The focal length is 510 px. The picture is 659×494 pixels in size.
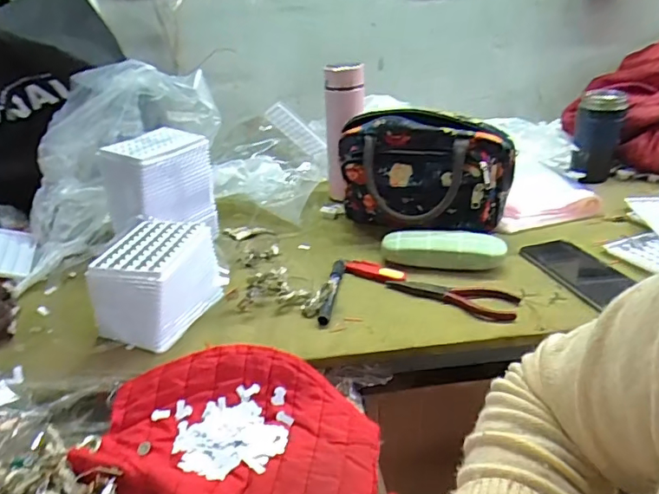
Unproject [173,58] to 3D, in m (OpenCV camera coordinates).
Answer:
(-0.317, -0.381, 1.028)

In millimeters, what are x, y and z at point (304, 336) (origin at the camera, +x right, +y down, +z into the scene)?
(-28, 100, 562)

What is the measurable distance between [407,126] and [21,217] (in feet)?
2.196

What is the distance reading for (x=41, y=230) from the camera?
758 millimetres

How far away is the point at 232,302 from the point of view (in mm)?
607

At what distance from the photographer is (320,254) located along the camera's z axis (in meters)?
0.747

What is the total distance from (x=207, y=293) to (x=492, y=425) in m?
0.370

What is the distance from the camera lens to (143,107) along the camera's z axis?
79.4cm

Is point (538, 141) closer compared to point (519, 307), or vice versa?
point (519, 307)

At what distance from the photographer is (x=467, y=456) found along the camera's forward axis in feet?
1.158

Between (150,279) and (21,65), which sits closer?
(150,279)

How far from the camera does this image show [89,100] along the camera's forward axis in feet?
2.475

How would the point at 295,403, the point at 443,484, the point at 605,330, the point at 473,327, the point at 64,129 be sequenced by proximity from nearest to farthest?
1. the point at 605,330
2. the point at 295,403
3. the point at 473,327
4. the point at 64,129
5. the point at 443,484

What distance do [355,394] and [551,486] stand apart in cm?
26.6

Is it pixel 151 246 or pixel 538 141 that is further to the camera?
pixel 538 141

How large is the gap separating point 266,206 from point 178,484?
52.7 centimetres

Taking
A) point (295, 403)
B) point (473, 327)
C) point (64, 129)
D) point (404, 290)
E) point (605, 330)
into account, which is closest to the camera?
point (605, 330)

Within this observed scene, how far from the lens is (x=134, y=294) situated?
0.536 m

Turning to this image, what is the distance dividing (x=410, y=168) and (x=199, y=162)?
0.308 m

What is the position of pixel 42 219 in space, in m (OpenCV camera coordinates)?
(-0.437, -0.041, 0.752)

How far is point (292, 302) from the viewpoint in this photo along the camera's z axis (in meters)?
0.619

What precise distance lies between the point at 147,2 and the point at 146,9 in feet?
0.053

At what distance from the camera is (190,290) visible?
0.574 m
